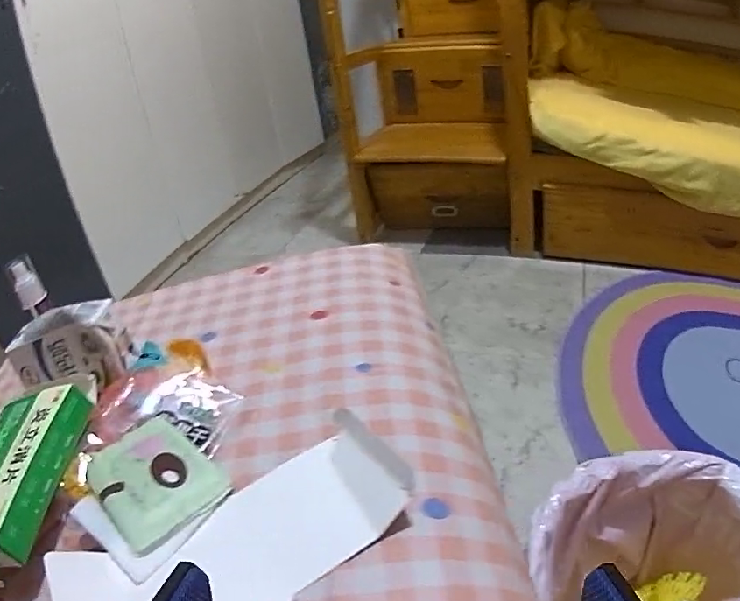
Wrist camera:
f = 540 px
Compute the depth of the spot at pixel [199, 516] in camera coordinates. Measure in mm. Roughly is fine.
268
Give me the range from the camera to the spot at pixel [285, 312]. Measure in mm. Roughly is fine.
460
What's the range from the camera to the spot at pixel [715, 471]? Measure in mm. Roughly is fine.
404
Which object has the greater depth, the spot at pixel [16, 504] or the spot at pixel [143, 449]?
spot at pixel [143, 449]
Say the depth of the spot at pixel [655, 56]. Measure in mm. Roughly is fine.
1849
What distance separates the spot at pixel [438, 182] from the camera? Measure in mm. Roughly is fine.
1479
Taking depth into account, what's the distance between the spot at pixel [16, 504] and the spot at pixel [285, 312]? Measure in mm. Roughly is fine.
270
